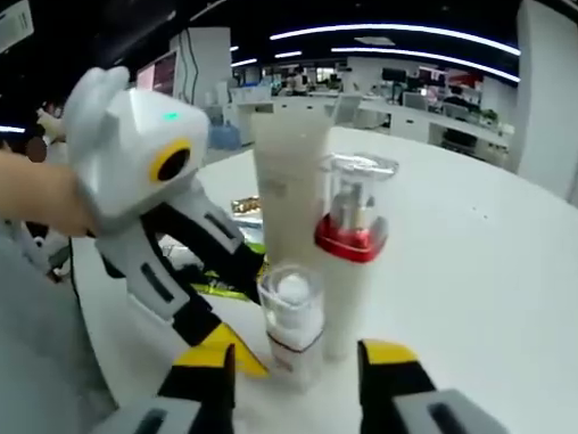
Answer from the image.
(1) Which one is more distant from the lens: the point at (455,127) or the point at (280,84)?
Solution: The point at (280,84).
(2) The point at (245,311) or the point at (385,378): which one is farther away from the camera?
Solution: The point at (245,311).
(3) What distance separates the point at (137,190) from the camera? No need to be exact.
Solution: 10 centimetres.
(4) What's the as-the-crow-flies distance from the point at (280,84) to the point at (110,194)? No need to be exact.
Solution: 513 centimetres.
